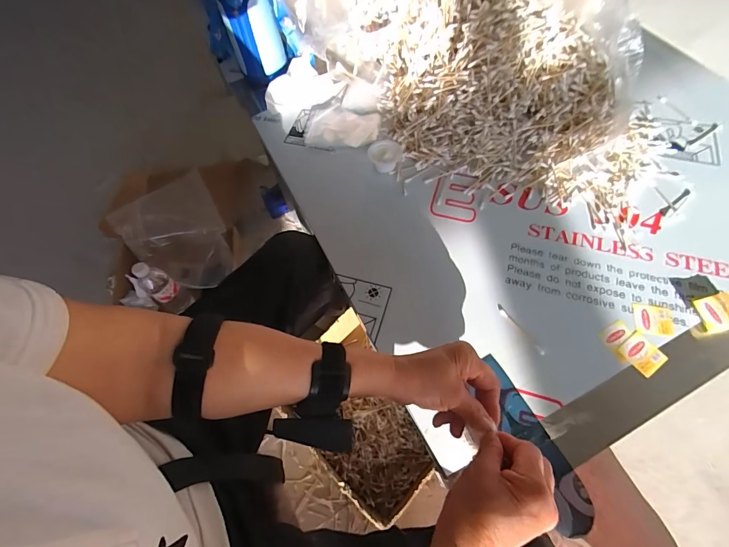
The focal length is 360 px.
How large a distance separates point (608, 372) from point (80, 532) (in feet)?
1.655

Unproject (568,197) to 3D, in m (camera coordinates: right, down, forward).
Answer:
(0.310, -0.116, 0.546)

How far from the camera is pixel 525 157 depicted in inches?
22.31

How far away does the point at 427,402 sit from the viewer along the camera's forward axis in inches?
12.97

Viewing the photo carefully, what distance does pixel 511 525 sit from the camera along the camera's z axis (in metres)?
0.266

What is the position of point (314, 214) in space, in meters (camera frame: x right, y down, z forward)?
(-0.083, -0.098, 0.594)

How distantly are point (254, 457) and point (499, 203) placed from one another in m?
0.478

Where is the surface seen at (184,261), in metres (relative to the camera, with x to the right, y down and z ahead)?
(-0.513, -0.035, 1.026)

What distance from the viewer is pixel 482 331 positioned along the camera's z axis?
1.535 ft

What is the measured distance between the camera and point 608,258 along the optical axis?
50.1 cm

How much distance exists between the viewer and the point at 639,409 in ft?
1.352

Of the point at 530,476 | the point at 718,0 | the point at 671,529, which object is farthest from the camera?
the point at 718,0

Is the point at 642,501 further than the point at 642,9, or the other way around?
the point at 642,9

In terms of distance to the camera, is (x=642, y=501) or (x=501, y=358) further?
(x=642, y=501)

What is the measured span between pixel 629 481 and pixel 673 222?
0.568 metres

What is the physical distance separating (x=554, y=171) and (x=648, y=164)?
14.9 centimetres

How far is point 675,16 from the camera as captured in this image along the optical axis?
98.6 cm

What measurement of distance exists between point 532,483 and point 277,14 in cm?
79.6

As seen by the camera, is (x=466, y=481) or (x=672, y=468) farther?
(x=672, y=468)

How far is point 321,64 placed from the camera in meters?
0.687

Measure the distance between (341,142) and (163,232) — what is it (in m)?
0.673

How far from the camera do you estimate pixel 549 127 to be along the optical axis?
1.877 ft

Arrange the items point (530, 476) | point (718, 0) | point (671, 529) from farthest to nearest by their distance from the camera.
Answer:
point (718, 0) > point (671, 529) > point (530, 476)
